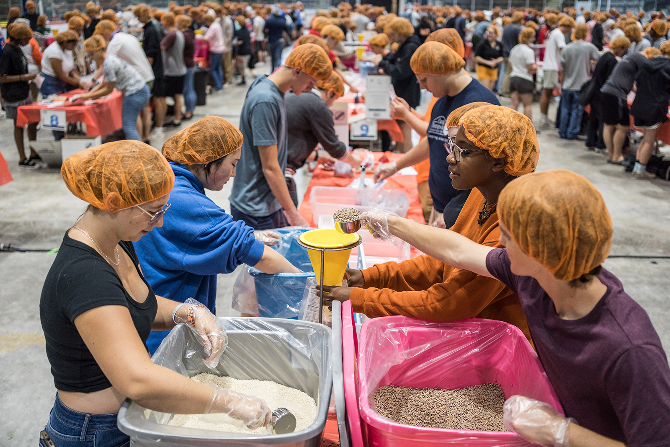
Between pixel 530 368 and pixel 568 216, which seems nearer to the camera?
pixel 568 216

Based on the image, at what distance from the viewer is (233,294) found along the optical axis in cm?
222

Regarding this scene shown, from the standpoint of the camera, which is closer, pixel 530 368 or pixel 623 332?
pixel 623 332

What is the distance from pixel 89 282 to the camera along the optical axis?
120 cm

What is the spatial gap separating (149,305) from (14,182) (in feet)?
20.2

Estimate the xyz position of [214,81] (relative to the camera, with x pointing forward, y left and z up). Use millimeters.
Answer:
(11320, 2759, 3262)

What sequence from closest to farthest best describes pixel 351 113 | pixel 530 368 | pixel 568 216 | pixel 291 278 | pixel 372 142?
pixel 568 216
pixel 530 368
pixel 291 278
pixel 351 113
pixel 372 142

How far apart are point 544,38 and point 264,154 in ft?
41.2

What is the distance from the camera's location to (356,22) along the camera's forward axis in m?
14.6

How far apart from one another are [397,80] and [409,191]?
2418 mm

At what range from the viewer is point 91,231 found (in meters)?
1.31

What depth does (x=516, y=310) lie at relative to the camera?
161 centimetres

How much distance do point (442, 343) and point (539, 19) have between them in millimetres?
17127

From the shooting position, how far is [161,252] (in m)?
1.79

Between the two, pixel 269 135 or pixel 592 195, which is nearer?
pixel 592 195

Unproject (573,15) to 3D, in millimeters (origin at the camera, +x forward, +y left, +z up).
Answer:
(12297, -5946, 5170)

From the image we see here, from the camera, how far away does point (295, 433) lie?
1.08m

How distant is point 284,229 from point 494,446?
1.63m

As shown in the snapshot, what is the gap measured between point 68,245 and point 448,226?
175 cm

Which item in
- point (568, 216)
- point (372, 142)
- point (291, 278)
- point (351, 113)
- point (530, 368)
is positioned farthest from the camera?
point (372, 142)

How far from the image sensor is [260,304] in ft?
7.06

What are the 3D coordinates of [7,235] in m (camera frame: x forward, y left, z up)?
(4.95, 3.28, -0.12)

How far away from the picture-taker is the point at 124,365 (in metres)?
1.15
